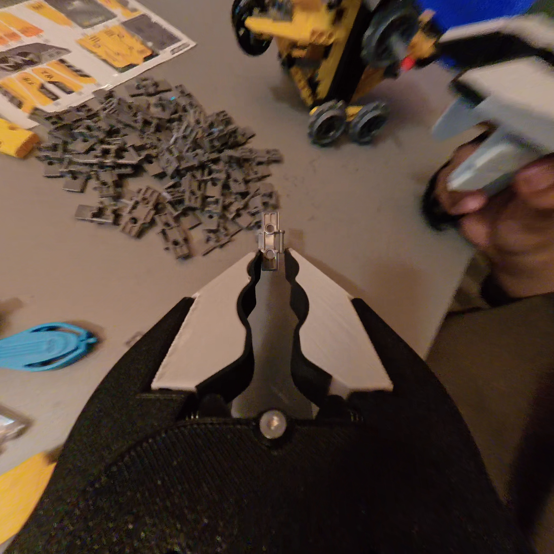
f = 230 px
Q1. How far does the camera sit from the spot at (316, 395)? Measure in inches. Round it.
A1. 3

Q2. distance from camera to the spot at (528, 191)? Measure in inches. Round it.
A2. 6

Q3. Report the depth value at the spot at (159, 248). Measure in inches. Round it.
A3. 7

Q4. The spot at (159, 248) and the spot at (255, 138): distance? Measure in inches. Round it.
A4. 6

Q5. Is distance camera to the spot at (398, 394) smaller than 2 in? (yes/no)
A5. no

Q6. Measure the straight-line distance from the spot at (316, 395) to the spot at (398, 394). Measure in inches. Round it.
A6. 1

